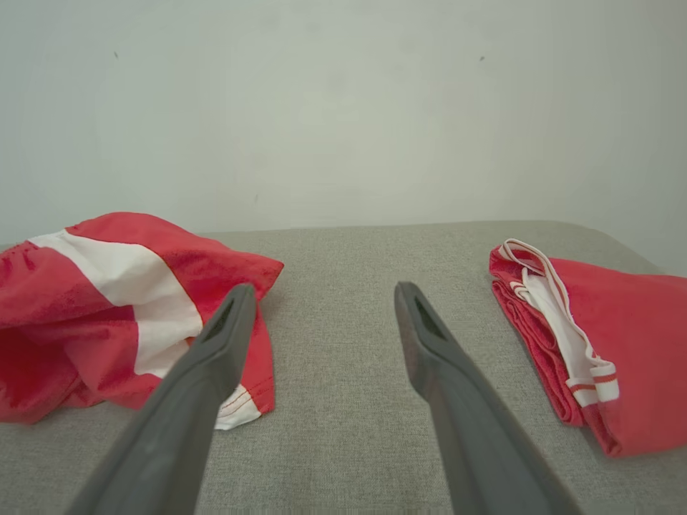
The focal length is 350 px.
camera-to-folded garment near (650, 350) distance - 0.213 meters
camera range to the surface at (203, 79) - 0.573 meters
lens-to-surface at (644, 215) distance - 0.668 meters
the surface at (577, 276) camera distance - 0.281 meters
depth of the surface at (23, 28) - 0.538 meters
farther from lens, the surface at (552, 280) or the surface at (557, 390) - the surface at (552, 280)
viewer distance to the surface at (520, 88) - 0.578 meters
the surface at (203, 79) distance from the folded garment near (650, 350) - 0.647 meters
